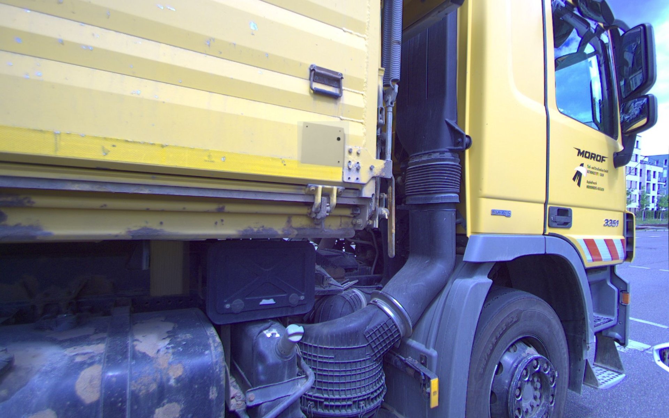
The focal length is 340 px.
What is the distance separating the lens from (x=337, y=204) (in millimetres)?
1234

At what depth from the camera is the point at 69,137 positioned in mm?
1066

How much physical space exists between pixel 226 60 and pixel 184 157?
42 centimetres

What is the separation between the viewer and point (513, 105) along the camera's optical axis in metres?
1.64

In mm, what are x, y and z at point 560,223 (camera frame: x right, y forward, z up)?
(1327, 2042, -70)

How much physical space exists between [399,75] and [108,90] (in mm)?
975

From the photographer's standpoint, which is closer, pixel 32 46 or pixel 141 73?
pixel 32 46

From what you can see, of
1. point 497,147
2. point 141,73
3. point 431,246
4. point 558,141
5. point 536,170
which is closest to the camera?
point 141,73

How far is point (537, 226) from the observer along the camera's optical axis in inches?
73.6

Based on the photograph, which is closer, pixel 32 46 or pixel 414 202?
pixel 32 46

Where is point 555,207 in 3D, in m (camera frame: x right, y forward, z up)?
(1.29, 2.02, 0.02)

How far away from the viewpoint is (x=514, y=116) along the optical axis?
166 centimetres

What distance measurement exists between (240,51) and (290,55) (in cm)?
16

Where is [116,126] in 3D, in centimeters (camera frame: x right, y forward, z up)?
(-74, 116, 27)

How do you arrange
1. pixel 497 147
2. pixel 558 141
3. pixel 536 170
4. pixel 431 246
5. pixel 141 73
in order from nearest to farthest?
pixel 141 73 → pixel 497 147 → pixel 536 170 → pixel 558 141 → pixel 431 246

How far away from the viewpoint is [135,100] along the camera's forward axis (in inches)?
46.6

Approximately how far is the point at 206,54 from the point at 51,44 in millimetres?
461

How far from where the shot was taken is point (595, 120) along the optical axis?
215 cm

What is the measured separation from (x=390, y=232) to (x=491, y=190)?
70 cm

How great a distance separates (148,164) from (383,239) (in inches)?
57.3

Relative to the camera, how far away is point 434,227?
1750mm

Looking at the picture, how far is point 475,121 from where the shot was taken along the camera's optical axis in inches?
64.4

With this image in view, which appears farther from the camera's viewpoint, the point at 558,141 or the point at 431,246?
the point at 431,246
